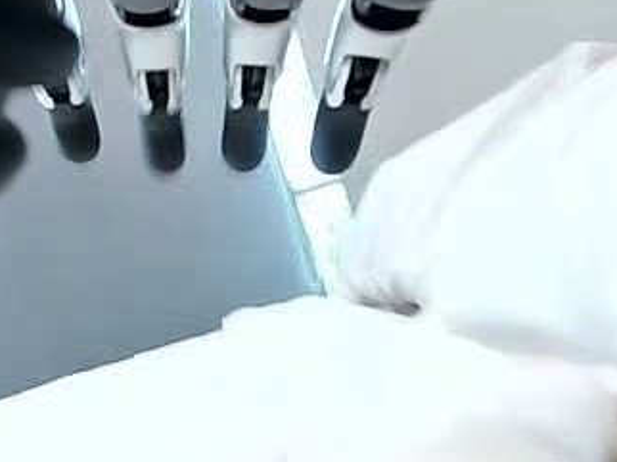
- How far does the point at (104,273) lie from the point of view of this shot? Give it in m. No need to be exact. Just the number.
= 1.14
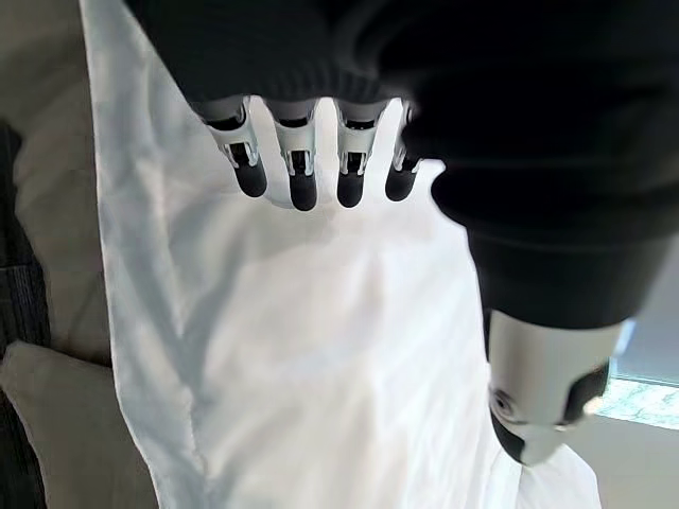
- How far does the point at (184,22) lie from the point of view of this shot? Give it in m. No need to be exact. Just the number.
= 0.06
